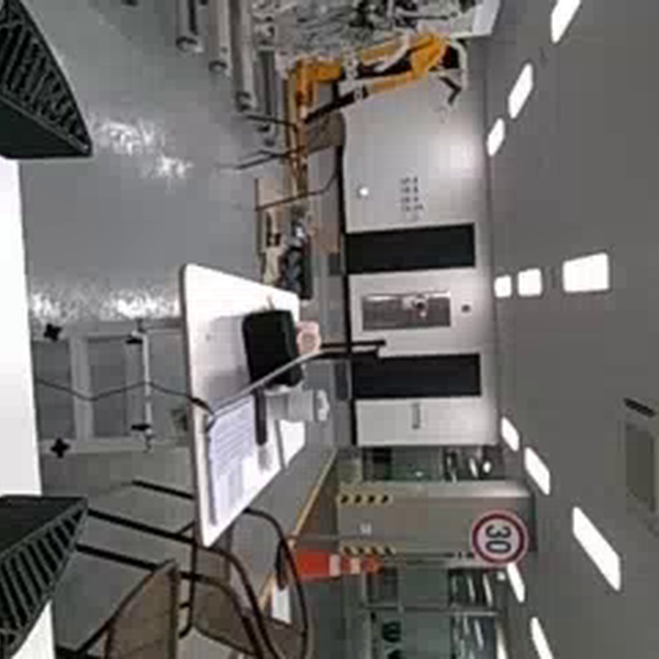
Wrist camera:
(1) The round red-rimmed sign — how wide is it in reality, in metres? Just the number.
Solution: 0.44
